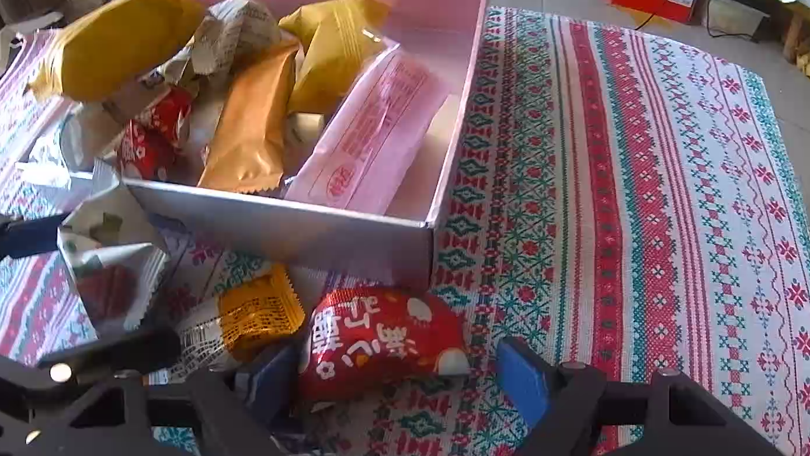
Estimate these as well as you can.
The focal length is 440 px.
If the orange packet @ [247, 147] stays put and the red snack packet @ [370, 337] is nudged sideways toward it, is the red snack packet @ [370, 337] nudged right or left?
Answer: Left.
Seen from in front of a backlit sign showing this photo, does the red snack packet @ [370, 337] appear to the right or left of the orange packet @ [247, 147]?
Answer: Right.
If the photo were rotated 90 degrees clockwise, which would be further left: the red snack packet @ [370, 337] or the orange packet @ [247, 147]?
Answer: The red snack packet.
